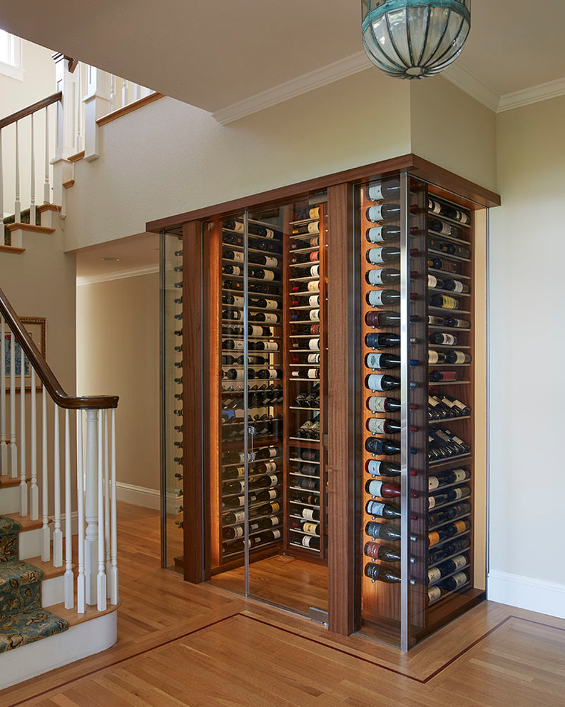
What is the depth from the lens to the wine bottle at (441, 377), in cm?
366.6
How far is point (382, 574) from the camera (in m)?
3.381
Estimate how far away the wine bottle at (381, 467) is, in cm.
336.1
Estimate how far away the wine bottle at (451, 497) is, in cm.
373.8
